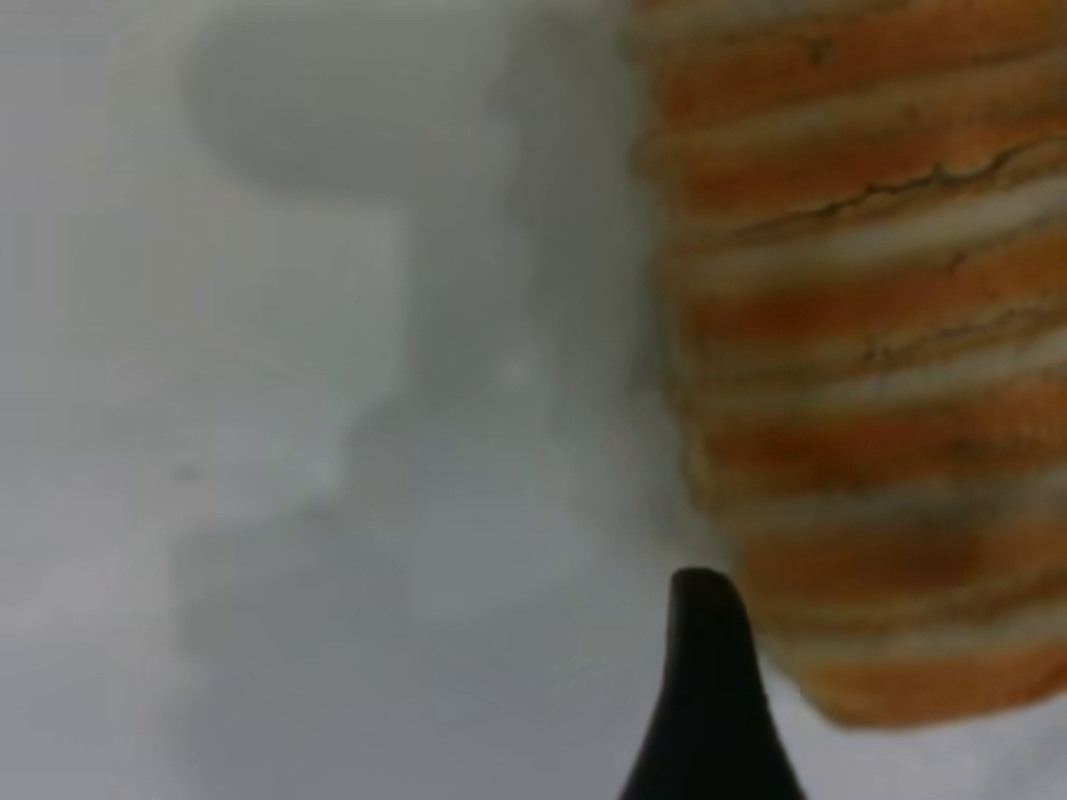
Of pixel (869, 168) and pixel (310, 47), pixel (310, 47) is lower.
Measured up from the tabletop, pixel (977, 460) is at 3.7 centimetres.
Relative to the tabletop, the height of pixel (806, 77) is 3.4 centimetres.
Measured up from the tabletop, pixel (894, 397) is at 3.6 centimetres.
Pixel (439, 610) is 0.0 centimetres above the tabletop.
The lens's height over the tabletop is 17.4 centimetres.
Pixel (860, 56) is 3.6 centimetres above the tabletop.
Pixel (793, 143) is 3.3 centimetres above the tabletop.
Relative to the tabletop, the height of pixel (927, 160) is 3.8 centimetres.
